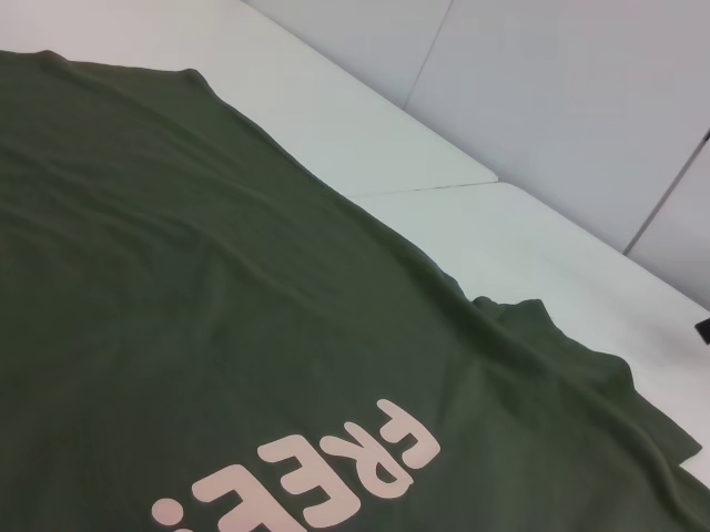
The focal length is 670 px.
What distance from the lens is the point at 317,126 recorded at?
2.581ft

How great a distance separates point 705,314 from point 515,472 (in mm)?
494

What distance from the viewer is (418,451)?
38.3 centimetres

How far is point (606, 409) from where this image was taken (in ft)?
1.542

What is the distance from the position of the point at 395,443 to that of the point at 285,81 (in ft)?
2.026

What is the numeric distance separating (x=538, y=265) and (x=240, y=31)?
0.578 m

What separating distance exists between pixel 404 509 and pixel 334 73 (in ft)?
2.598

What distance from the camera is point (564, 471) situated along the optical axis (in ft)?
1.368

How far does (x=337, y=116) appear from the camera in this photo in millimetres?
852

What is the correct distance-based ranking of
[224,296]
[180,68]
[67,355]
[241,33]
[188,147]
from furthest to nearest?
[241,33] > [180,68] > [188,147] > [224,296] > [67,355]

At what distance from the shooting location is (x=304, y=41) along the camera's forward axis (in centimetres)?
110.1

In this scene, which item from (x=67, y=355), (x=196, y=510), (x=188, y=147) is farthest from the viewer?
(x=188, y=147)

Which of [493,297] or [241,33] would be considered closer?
[493,297]

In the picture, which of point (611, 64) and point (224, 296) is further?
point (611, 64)

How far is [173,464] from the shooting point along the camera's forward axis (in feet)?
1.013

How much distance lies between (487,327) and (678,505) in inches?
6.59

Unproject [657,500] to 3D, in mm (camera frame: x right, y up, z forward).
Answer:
(194, -145, 428)

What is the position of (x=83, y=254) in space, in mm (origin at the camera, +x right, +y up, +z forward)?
(-158, 10, 409)

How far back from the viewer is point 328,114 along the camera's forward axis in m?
0.845

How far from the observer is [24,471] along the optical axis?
0.276m

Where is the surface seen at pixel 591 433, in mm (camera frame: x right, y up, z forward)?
(163, -109, 455)

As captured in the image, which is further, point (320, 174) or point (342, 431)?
point (320, 174)

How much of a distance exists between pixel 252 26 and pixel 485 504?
2.884 feet
